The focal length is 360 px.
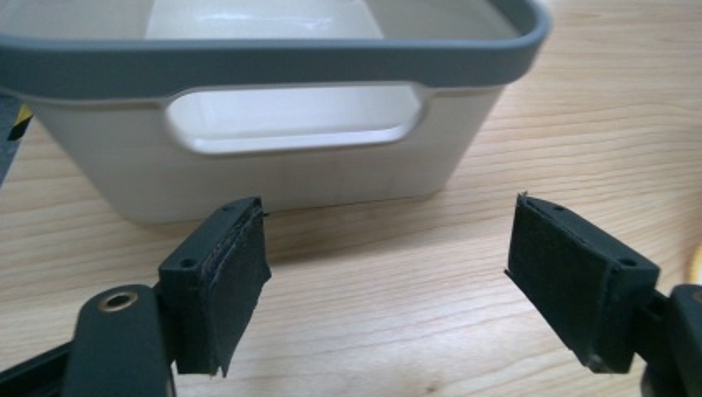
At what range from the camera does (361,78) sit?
4.48 inches

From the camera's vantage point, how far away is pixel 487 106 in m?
0.15

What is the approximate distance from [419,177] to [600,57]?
0.27 meters

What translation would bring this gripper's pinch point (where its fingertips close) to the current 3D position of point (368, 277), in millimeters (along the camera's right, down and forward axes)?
(-2, 27, 43)

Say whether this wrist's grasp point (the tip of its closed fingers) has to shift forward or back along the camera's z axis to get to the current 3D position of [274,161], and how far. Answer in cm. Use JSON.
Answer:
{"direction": "forward", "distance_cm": 2.7}

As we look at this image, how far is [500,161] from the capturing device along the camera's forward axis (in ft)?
0.71

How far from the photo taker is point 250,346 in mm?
134

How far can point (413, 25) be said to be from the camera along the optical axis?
0.24 m

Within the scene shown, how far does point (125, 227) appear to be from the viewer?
0.16 meters

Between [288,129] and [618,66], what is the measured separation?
299 mm

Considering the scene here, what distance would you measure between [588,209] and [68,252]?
257 millimetres

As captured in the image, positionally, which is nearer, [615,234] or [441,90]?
[441,90]

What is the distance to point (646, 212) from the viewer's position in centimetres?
20.3

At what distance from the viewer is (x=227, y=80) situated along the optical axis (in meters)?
0.10

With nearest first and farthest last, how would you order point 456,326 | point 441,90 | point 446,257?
point 441,90 → point 456,326 → point 446,257

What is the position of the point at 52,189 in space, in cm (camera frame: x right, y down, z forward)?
(-14.1, -0.4, 16.7)

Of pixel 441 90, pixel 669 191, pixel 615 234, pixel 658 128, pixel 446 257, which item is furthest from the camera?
pixel 658 128

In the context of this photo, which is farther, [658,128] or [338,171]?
[658,128]

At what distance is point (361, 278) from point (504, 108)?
0.562 feet

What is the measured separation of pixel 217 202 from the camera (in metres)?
0.15

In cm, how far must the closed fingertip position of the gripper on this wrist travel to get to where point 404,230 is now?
6.4

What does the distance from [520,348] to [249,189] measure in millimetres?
130

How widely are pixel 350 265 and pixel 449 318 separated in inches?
1.86

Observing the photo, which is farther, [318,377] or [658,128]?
[658,128]

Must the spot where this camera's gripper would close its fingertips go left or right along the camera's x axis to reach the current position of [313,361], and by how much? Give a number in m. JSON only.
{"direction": "left", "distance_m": 0.024}

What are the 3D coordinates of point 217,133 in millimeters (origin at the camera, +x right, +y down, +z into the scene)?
(-76, -37, 204)

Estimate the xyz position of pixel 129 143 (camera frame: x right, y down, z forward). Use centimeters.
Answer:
(-7.3, -1.8, 11.8)
